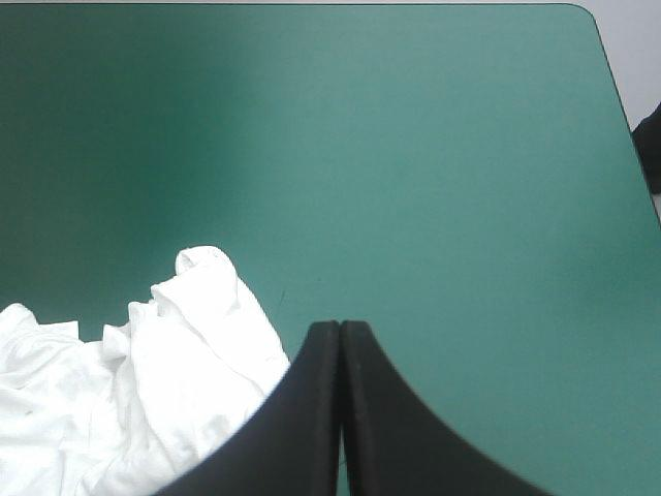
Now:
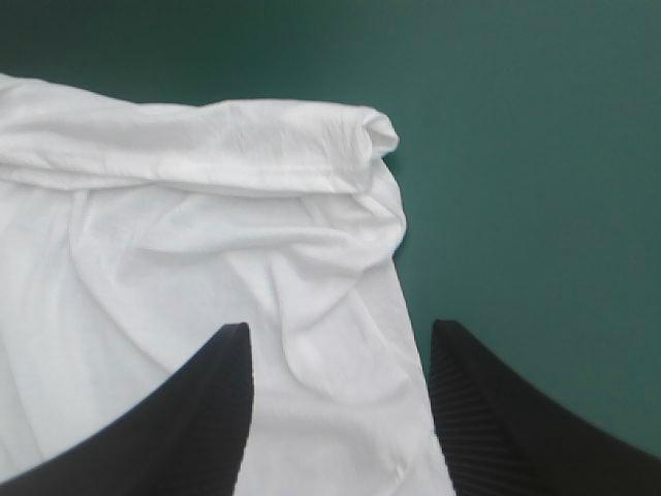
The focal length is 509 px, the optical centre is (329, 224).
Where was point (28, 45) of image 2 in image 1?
[40, 60]
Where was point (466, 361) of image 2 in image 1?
on the gripper
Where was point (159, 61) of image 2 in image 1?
[143, 71]
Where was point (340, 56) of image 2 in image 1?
[270, 71]
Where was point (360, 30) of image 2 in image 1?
[283, 57]
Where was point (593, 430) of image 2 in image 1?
on the gripper
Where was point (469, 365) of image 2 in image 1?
on the gripper
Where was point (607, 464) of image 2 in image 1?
on the gripper
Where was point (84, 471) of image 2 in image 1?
on the gripper
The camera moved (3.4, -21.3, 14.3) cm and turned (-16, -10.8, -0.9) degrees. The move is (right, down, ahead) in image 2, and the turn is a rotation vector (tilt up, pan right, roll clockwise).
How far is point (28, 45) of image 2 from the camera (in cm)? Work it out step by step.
In image 1: (40, 60)
Lens distortion: small
Corrected for the turn = (40, 60) rotated by (16, 10.8, 0.9) degrees = (130, -98)
Parallax in y = -98 - 45 = -143 px
Pixels from centre = -98 - 224 = -322 px
Depth = (focal length × move down - pixels from centre × move ahead) / parallax = (509 × (-21.3) - (-322) × 14.3) / (-143) = (-10841.7 - (-4604.6)) / (-143) = -6237.1 / (-143) = 43.6 cm
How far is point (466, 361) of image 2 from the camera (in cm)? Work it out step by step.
In image 1: it moves with the camera, so can't triangulate
Depth ≈ 9.6 cm
